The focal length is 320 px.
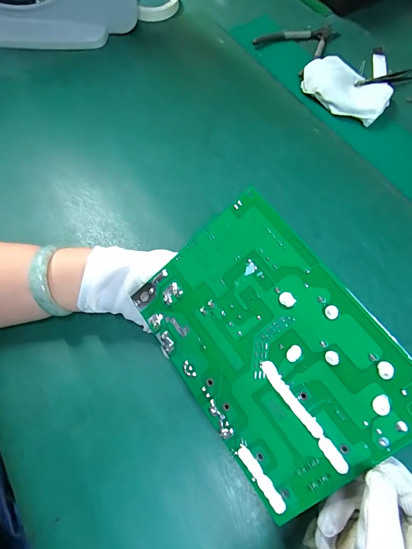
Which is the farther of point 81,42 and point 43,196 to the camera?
point 81,42

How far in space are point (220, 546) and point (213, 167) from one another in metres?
0.39

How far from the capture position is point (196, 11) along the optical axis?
54.7cm

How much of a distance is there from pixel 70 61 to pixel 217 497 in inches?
23.89

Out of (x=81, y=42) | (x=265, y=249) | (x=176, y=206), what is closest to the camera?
(x=265, y=249)

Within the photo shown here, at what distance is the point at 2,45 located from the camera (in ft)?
1.63

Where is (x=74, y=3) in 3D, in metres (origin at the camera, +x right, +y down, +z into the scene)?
(-0.197, -0.407, 0.474)

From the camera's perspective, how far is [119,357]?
0.32 meters

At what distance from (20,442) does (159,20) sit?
0.65 metres

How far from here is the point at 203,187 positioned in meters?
0.40

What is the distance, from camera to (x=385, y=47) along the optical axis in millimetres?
537

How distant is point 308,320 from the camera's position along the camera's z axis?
0.22 metres

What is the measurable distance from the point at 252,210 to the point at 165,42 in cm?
41.8

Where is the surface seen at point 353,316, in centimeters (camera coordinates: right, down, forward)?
(10.0, 2.9, 21.4)

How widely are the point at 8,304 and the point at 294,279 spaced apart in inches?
9.92

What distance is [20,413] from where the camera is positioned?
29.1 cm

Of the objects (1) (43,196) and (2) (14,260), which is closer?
(2) (14,260)

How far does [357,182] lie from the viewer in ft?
1.31

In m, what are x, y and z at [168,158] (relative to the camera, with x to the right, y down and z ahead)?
(-0.048, -0.151, 0.412)

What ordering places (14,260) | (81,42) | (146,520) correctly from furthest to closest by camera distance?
(81,42) → (14,260) → (146,520)

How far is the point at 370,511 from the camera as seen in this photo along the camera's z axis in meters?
0.18

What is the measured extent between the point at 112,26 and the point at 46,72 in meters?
0.14

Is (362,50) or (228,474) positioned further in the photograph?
(362,50)
